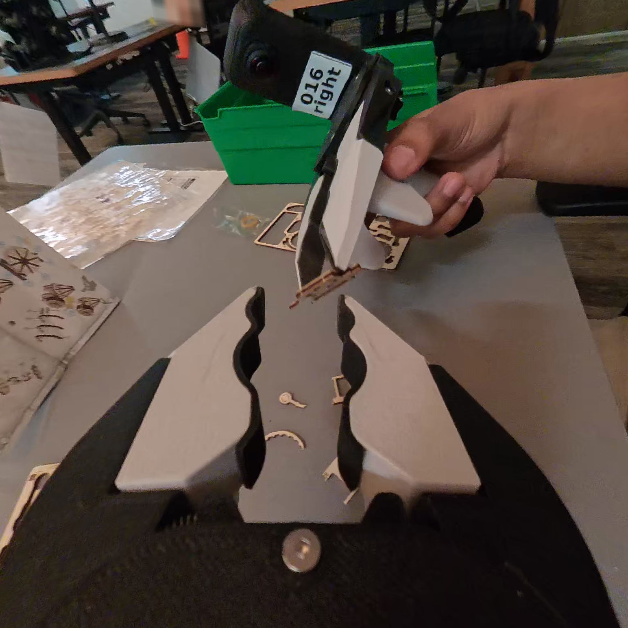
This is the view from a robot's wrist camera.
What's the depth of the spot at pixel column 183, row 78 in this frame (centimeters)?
392.9 cm
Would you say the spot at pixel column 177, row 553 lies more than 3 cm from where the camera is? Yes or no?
Yes
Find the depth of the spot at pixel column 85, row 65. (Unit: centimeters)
170.8 cm
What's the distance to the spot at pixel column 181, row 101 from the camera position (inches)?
112.1 in
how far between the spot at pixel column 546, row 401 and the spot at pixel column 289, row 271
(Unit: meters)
0.242 m
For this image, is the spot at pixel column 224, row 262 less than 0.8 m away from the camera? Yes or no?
Yes
